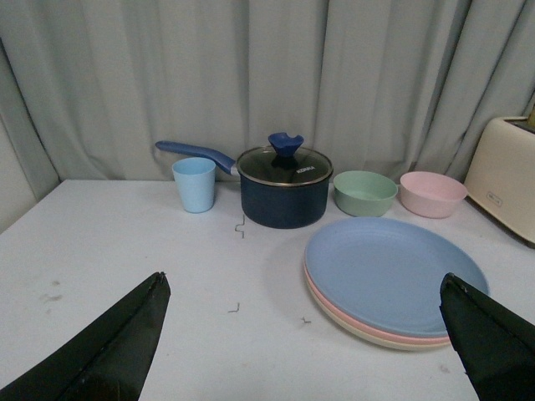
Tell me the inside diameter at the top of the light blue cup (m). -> 0.069 m.
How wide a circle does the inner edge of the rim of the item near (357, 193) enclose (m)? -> 0.113 m.
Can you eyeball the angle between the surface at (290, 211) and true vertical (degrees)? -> 7 degrees.
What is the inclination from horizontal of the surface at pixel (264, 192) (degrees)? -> 82 degrees.
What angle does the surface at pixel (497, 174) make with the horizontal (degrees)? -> 90 degrees.
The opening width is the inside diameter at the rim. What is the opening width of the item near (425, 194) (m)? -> 0.116 m.
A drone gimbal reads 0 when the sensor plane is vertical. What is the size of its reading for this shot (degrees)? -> 29 degrees.
